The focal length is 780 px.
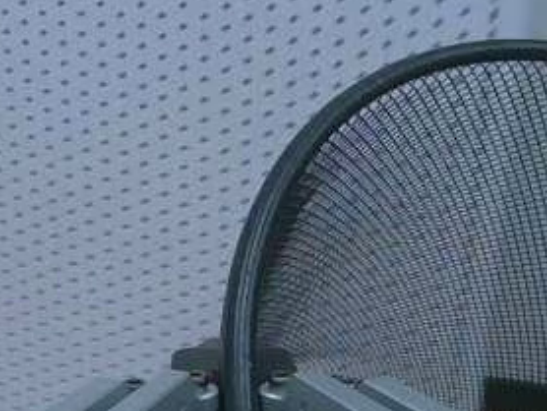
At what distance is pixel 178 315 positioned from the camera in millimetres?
686

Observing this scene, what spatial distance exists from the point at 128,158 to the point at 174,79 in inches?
3.35

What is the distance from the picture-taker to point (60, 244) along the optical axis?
0.706 meters

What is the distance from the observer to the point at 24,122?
67.5 centimetres

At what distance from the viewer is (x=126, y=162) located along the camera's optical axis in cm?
66.4

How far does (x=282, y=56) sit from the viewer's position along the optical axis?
0.597 meters

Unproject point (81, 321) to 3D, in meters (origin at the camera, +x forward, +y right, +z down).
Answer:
(0.728, -0.185, 0.112)

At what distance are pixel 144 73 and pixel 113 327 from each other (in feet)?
0.807

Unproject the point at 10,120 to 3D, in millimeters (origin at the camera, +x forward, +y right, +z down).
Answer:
(678, -240, -77)

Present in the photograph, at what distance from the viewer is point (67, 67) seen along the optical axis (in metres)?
0.648

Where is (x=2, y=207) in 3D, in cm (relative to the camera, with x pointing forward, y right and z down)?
(70.9, -25.8, 0.2)

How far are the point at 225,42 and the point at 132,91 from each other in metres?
0.096

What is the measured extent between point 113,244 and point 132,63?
16.7 cm

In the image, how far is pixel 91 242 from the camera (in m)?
0.698

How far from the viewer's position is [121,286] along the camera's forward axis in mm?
704

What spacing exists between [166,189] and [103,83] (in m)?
0.106

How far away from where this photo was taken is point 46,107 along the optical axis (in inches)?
26.20
